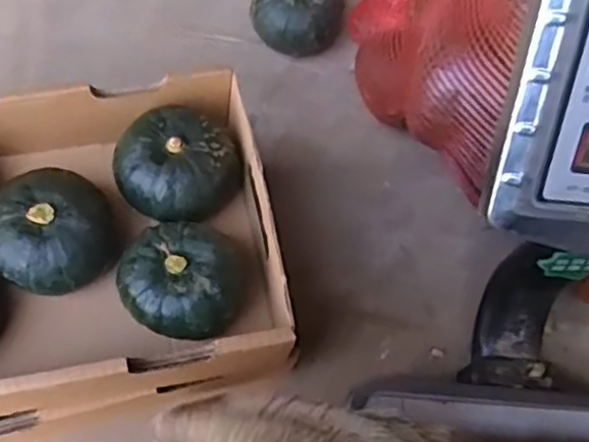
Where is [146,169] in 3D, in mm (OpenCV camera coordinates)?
(-105, -36, 481)

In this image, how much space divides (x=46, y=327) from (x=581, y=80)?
0.37 m

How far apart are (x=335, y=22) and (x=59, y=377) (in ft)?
1.59

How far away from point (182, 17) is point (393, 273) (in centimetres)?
36.1

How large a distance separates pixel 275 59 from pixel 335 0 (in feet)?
0.27

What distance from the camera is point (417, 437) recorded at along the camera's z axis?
24.6cm

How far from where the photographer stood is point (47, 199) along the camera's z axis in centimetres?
45.7

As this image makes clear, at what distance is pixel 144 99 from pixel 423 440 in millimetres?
360

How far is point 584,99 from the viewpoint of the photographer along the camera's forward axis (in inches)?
13.57

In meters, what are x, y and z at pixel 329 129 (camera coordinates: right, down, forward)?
(0.034, -0.092, 0.724)

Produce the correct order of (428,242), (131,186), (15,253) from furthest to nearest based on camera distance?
(428,242), (131,186), (15,253)

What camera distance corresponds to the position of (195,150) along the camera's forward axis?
0.49 metres

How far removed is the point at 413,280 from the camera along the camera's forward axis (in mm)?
673

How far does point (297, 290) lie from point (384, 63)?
0.22m

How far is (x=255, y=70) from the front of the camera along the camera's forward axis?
0.73 metres

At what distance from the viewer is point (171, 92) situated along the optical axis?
0.52 metres

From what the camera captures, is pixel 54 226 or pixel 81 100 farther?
pixel 81 100

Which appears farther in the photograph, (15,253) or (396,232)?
(396,232)

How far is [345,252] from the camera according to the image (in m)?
0.68

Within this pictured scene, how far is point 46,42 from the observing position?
0.75 meters

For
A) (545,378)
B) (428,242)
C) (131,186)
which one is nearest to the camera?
(131,186)

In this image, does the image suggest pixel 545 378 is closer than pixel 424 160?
Yes

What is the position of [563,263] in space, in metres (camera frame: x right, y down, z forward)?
(0.193, 0.032, 0.521)
